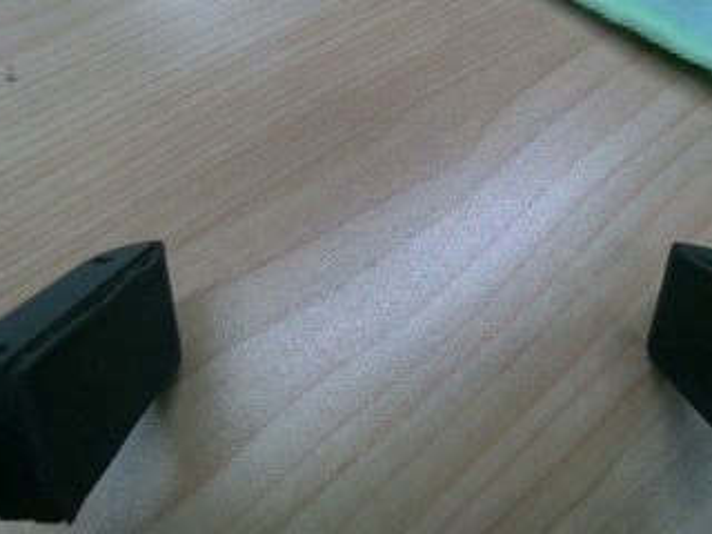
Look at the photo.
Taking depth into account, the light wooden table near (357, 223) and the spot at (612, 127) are 6.8cm apart.
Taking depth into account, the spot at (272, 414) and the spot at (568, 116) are 9.8cm apart.
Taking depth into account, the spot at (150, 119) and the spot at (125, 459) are 7.8cm apart.
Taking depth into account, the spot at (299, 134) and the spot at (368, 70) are 2.6cm apart.
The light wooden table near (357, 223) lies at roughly 10.8cm from the camera.
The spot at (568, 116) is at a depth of 11.7cm.
